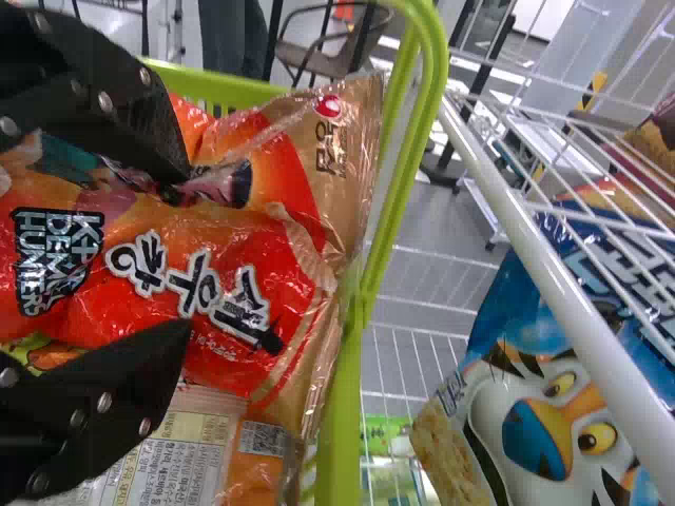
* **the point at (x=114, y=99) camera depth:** 5 inches
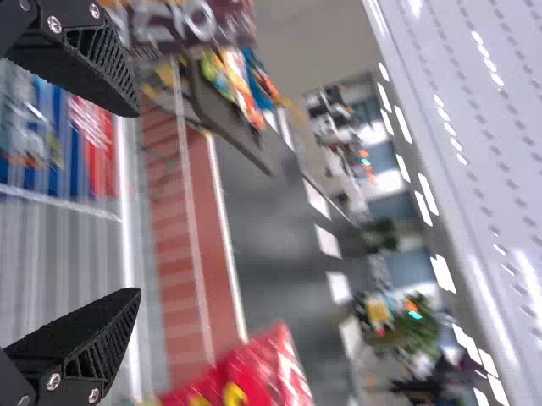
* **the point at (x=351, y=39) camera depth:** 81 inches
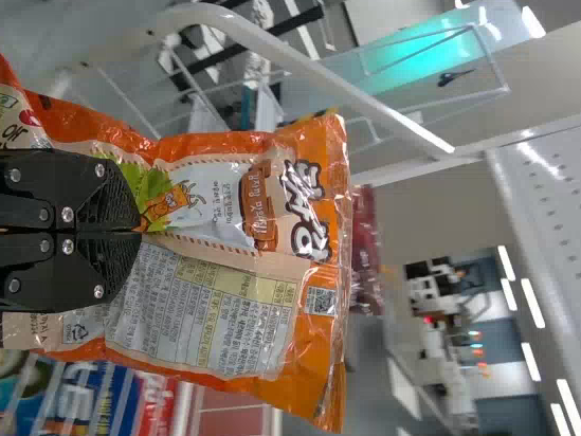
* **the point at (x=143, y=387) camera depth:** 16 inches
